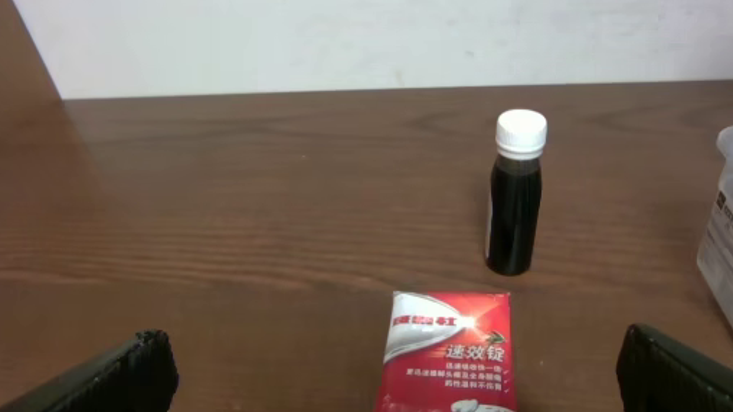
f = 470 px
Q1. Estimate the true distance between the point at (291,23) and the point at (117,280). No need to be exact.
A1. 35 cm

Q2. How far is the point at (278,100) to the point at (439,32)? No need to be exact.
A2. 22 cm

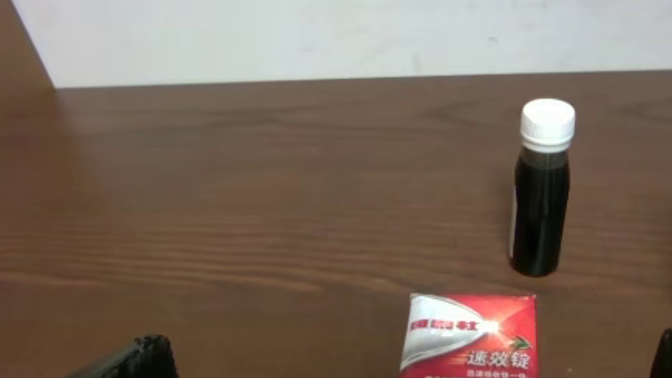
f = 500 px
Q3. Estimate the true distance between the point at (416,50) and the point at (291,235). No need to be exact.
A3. 30 cm

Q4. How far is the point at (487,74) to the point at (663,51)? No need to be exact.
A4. 20 cm

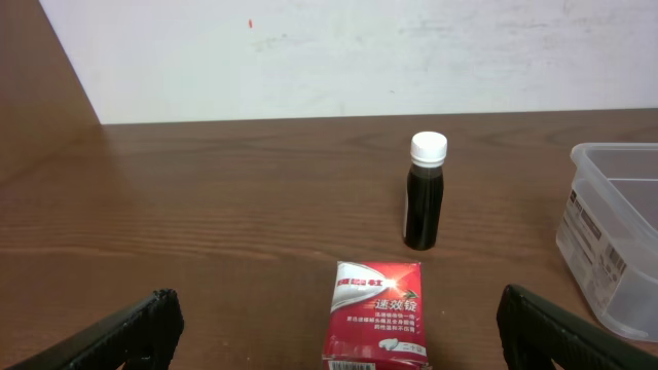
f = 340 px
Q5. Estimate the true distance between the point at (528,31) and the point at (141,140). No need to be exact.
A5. 65 cm

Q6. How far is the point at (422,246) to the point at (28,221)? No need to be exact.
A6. 47 cm

